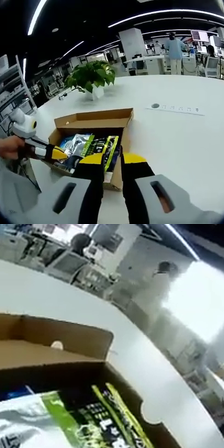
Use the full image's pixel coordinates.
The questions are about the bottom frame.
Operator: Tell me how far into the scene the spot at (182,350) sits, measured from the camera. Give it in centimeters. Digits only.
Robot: 451.5
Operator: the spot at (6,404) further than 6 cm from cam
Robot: Yes
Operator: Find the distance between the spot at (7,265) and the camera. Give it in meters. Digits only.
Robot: 0.823
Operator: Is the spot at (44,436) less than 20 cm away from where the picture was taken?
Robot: Yes
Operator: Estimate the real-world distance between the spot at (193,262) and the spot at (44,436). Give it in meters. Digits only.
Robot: 5.397
